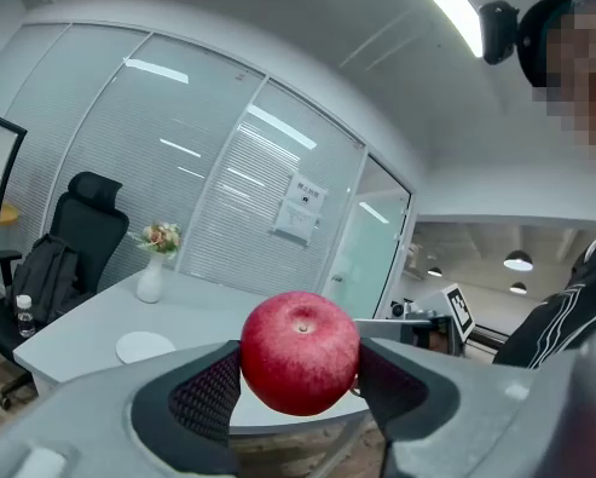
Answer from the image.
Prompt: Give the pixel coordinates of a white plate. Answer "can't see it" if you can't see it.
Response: (146, 347)

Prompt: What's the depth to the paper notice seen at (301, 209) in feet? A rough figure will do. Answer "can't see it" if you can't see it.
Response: 5 feet.

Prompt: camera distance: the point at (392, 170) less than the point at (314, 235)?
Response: No.

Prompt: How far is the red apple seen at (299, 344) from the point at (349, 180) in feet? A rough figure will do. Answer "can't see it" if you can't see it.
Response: 6 feet.

